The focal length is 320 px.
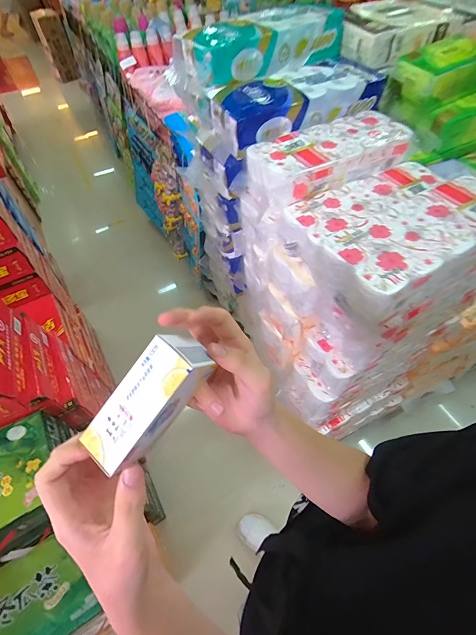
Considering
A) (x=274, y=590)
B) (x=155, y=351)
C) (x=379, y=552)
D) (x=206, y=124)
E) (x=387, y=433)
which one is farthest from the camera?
(x=387, y=433)

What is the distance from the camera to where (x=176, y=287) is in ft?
8.47

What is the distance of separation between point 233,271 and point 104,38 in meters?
1.81

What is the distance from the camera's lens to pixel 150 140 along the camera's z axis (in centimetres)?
162.5

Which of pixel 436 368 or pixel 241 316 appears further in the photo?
pixel 241 316

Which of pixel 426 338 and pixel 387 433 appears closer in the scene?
pixel 426 338

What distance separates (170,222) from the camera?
161.7 cm

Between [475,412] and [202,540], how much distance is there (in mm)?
1401

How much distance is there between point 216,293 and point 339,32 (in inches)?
42.75

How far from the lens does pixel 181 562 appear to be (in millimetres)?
1191

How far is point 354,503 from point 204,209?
98.8 centimetres

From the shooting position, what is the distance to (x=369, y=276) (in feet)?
1.93

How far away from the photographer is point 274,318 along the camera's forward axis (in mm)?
1010

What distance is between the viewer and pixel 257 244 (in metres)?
0.93

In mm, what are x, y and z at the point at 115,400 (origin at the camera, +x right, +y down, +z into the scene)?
(-86, 58, 226)

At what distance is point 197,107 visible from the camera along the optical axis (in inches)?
38.34

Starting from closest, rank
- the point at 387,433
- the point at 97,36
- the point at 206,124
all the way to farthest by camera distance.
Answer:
the point at 206,124
the point at 387,433
the point at 97,36

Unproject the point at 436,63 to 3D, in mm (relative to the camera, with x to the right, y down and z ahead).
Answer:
(615, -787, 999)

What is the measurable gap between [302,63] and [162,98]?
30.69 inches

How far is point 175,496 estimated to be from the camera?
1259 mm

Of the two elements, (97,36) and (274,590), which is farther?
(97,36)

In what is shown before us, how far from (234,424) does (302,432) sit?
3.27 inches

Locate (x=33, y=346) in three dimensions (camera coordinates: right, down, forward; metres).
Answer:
(-0.518, 0.074, 0.814)
